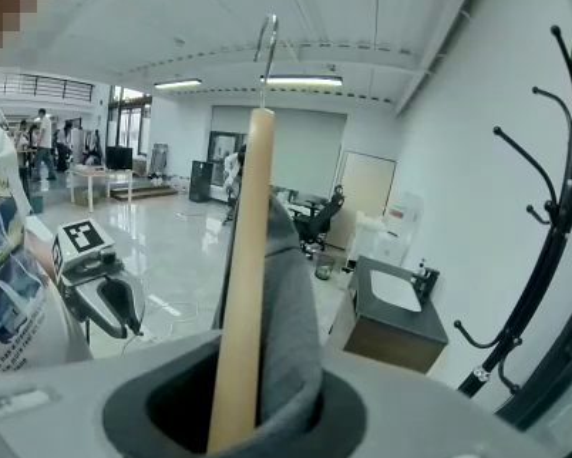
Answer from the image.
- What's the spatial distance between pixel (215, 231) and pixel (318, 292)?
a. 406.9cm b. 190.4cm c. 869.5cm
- b
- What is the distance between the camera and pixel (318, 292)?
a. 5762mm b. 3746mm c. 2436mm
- c
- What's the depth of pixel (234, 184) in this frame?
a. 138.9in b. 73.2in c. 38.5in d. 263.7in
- a
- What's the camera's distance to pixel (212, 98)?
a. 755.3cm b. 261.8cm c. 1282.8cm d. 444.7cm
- d
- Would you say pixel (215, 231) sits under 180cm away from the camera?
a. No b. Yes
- a
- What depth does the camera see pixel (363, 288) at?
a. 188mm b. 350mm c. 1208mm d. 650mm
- c
